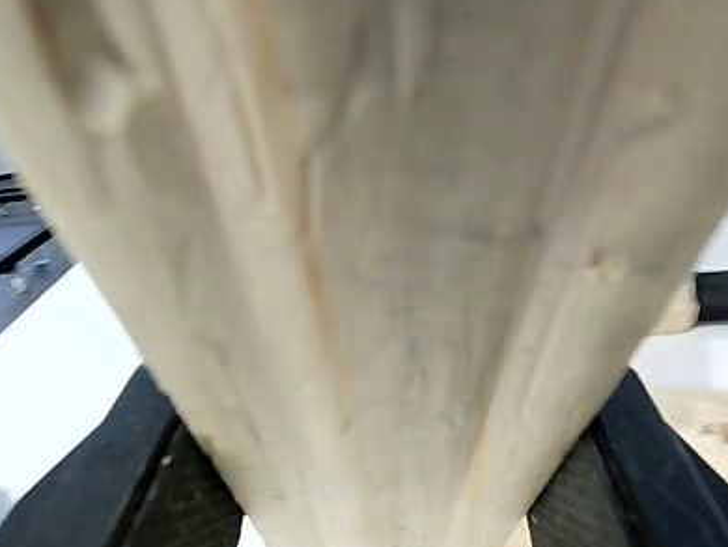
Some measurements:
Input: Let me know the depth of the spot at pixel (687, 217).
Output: Roughly 0.041 m from the viewpoint.
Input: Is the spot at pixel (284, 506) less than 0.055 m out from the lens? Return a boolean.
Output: False
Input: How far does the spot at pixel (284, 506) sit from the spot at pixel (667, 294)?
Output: Roughly 0.055 m.
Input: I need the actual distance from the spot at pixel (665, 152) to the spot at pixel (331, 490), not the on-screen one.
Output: 0.054 m or so.
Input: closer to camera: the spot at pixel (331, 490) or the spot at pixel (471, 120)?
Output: The spot at pixel (471, 120) is in front.
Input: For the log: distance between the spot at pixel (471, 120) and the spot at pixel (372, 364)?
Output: It comes to 0.026 m.
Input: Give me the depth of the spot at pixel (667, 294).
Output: About 0.047 m from the camera.
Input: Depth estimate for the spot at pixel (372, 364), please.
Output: Estimated at 0.054 m.
